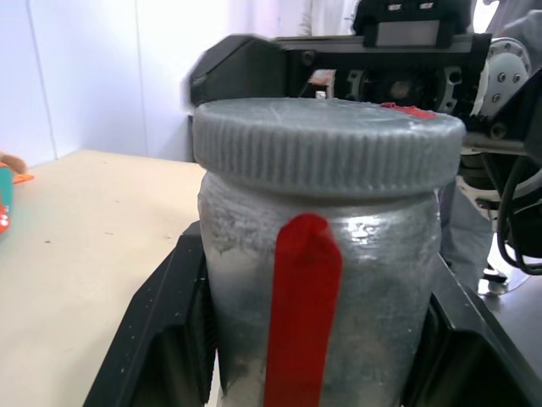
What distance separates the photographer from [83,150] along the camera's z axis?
809 millimetres

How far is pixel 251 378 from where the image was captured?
0.06m

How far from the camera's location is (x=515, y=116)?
117mm

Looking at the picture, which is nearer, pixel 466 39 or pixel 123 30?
pixel 466 39

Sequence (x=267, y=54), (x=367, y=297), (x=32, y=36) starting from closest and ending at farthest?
(x=367, y=297)
(x=267, y=54)
(x=32, y=36)

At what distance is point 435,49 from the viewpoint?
11.4 cm

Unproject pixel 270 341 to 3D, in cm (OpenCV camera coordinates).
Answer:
(0.0, 2.4, 5.9)

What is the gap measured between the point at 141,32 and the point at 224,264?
0.98 m

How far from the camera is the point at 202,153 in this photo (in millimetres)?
62

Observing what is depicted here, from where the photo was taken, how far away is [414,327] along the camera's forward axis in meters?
0.06

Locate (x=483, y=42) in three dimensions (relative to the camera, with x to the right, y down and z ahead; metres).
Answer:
(0.071, -0.055, 0.111)

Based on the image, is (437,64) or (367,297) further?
(437,64)

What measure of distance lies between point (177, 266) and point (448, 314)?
52 mm

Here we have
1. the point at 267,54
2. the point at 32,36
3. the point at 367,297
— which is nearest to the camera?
the point at 367,297

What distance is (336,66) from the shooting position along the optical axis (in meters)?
0.12

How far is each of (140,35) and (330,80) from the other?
0.91 meters

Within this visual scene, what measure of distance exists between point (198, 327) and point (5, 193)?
0.46 metres

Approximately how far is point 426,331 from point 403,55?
0.316ft

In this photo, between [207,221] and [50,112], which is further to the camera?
[50,112]

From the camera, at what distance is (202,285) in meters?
0.07

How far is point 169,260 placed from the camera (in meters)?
0.07

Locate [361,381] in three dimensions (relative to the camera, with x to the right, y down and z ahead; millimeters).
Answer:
(16, 32, 60)
